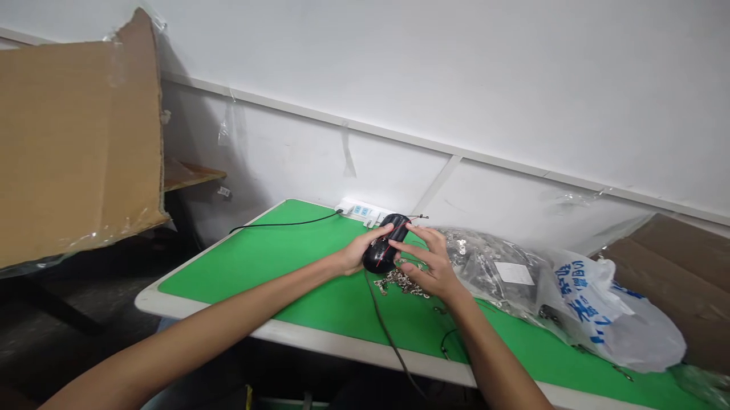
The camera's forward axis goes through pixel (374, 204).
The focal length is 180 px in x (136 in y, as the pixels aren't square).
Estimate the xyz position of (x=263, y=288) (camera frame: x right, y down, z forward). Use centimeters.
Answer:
(-15.5, 15.5, 25.0)

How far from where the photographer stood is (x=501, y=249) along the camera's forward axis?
49.3cm

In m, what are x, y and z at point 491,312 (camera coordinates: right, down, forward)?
(0.254, 0.314, 0.392)

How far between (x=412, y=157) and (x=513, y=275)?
0.46 metres

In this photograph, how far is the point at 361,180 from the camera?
0.54 meters

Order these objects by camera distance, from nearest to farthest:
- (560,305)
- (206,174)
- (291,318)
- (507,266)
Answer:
(291,318) < (560,305) < (507,266) < (206,174)

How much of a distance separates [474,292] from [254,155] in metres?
0.75

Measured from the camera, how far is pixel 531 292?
16.98 inches

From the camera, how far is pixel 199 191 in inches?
25.85

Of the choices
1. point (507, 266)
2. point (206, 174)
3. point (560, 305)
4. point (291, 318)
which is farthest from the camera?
point (206, 174)

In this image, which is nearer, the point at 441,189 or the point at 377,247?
the point at 377,247

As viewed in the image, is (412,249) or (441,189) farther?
(441,189)

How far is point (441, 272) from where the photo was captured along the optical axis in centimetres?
28.2

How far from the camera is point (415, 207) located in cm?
56.6

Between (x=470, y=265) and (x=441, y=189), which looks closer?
(x=470, y=265)

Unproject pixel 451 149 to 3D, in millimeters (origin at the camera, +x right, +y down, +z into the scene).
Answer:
(186, -178, 439)

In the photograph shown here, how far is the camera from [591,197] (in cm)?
48.2

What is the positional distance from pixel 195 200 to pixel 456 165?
3.091 feet

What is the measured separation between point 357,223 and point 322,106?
399 millimetres

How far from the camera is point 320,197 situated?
603 mm

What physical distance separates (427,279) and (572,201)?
552mm

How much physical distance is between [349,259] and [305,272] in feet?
0.23

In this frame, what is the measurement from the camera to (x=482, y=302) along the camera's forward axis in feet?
1.30
